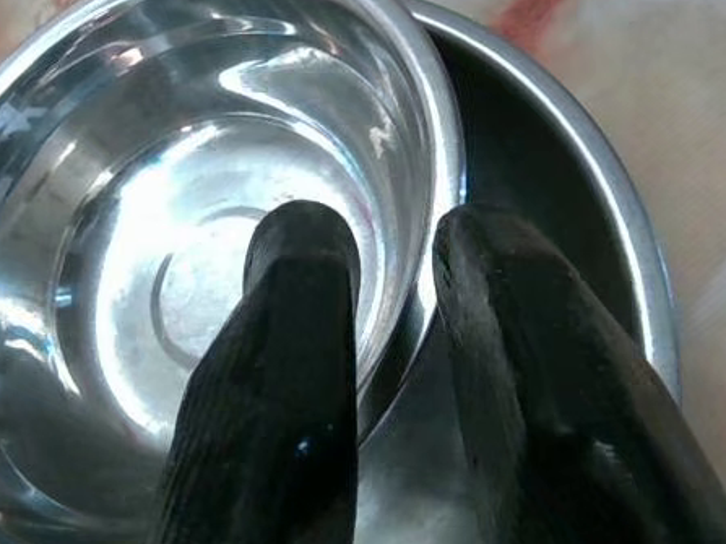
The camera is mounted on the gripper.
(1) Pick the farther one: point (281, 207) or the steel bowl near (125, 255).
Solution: steel bowl near (125, 255)
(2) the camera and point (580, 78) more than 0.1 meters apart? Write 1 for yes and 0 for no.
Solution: 1
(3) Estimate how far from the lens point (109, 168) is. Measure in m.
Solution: 0.176
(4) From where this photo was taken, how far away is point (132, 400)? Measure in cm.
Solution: 16.4
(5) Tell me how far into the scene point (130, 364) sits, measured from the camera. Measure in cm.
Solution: 16.8
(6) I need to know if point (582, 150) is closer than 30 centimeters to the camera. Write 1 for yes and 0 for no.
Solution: 1
